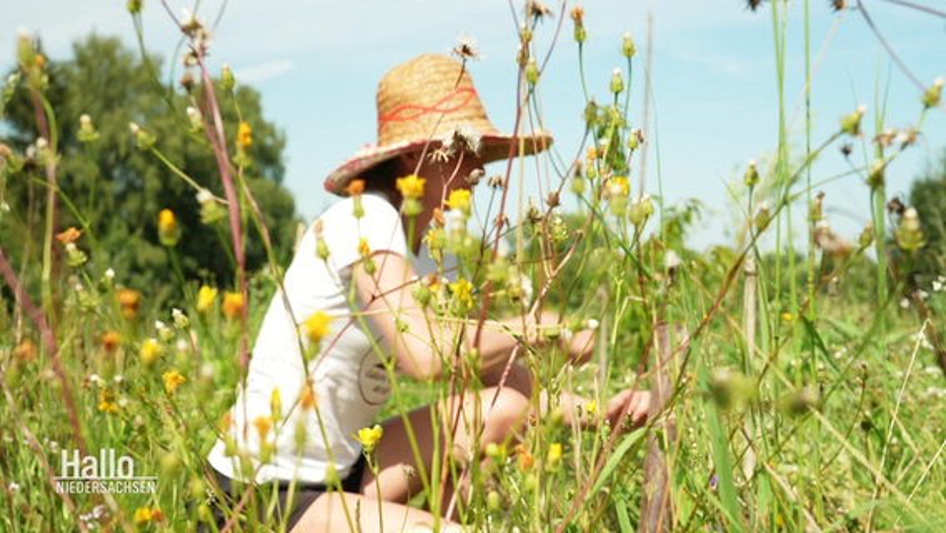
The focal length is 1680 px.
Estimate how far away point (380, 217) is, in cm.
245.8
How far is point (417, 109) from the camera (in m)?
2.613
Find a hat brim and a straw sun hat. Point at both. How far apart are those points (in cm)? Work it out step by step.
Hat brim: pixel (388, 152), depth ≈ 258.3 cm
Straw sun hat: pixel (432, 120), depth ≈ 258.3 cm
Gap across the image ≈ 8.3 cm
Depth gap = 258.3 − 258.3 = 0.0 cm
Total distance = √(gap across the image² + depth gap²) = √(8.3² + 0.0²) = 8.3 cm
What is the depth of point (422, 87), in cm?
263.0
